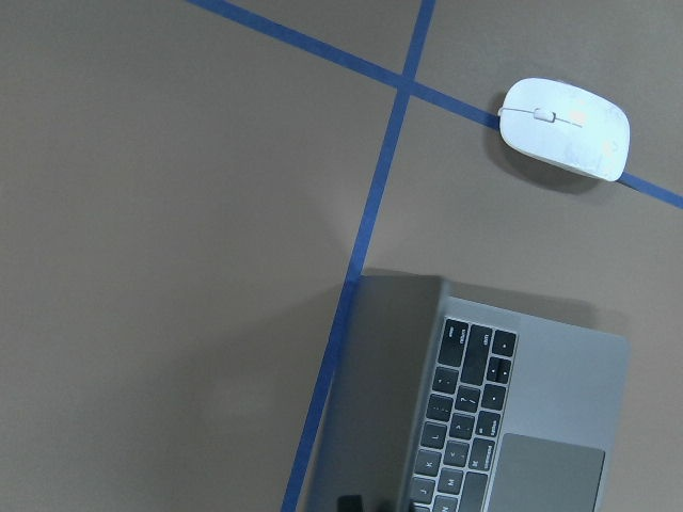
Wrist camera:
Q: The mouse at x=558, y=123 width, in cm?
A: Roughly 6 cm.
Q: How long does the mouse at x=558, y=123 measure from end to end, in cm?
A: Roughly 10 cm.
